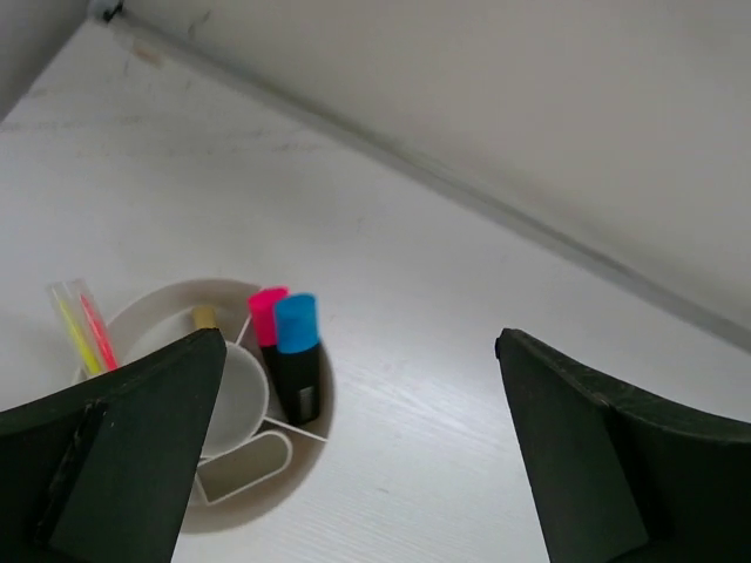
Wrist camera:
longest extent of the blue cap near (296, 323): 0.035 m
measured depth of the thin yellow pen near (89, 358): 0.250 m
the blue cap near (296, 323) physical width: 0.024 m
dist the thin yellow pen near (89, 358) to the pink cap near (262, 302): 0.097 m
